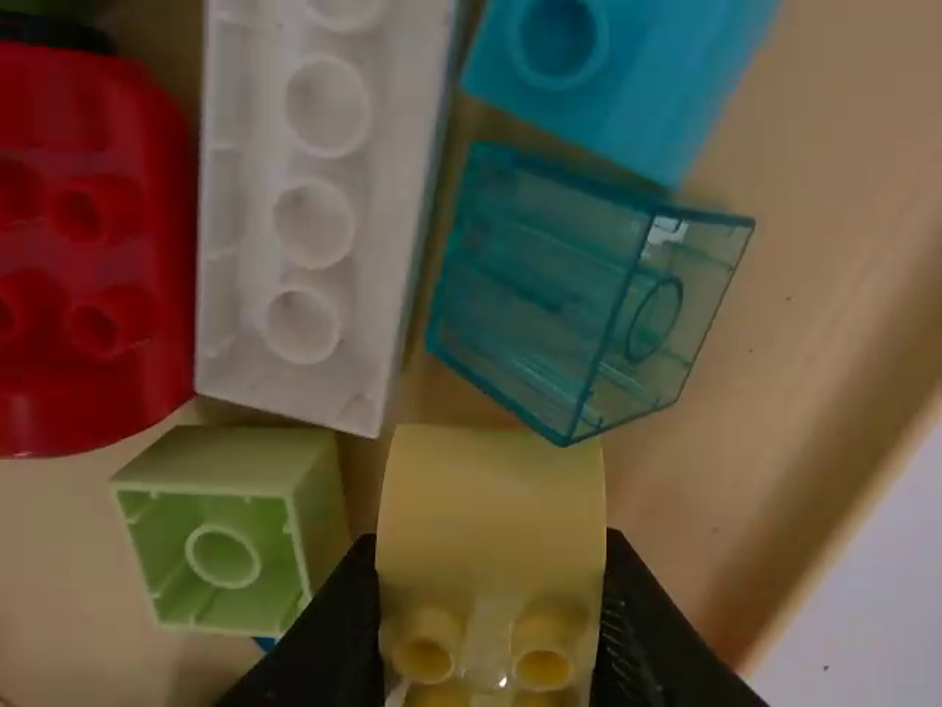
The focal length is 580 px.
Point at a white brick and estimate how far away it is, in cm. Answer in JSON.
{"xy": [306, 206], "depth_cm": 8.2}
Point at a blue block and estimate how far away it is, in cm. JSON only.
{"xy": [618, 67], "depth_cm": 5.7}
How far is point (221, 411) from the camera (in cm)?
11.3
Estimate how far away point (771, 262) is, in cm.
9.0
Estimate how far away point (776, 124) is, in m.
0.083
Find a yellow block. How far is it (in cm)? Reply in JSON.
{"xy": [490, 508], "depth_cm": 7.9}
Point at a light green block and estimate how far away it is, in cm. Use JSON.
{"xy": [236, 538], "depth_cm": 9.4}
